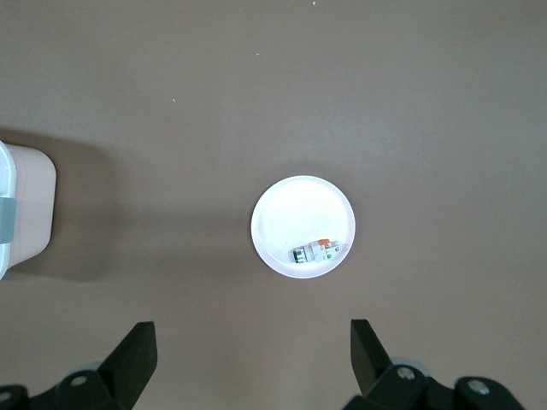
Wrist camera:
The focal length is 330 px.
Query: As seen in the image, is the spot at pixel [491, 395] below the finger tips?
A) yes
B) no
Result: A
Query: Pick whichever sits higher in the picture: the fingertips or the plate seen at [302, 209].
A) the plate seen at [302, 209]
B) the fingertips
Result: A
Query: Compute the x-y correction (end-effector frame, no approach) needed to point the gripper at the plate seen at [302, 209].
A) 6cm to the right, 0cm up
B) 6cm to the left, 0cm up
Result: A
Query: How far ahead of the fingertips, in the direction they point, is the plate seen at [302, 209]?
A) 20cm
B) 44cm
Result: B
